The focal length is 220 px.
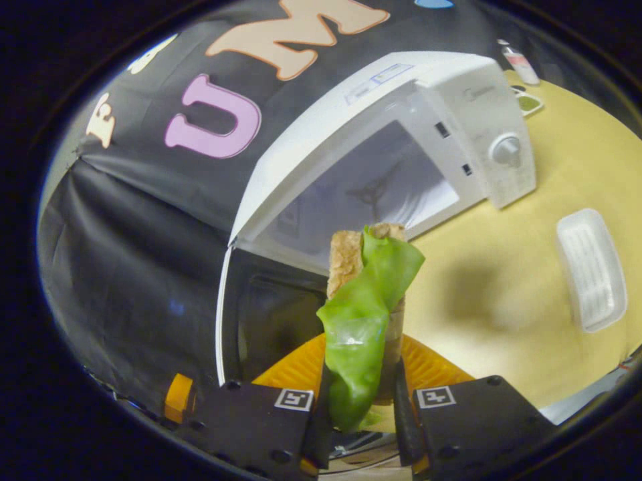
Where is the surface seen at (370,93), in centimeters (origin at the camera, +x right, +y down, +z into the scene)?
(4.0, -16.8, 16.2)

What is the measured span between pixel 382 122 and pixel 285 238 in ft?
0.86

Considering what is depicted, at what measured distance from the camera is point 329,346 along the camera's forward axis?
94 millimetres

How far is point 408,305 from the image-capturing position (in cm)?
31.4

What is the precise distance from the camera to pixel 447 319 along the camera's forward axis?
0.823 feet

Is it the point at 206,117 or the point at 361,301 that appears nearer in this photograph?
the point at 361,301

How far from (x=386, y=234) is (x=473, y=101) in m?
0.16

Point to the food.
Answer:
[362,314]

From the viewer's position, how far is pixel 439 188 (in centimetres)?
29.3

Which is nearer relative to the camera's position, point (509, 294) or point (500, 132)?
point (500, 132)

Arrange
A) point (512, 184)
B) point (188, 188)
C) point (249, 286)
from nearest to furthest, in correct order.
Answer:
point (512, 184)
point (249, 286)
point (188, 188)

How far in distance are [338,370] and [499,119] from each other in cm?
26.1

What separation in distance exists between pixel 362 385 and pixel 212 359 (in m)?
1.02

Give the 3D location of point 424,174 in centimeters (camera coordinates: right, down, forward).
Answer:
(17.6, -13.5, 32.5)

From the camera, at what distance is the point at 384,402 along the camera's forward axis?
0.08 m

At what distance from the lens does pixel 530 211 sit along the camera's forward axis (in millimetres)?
195

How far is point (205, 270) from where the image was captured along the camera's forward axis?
2.536 feet

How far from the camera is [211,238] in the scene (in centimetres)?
76.7
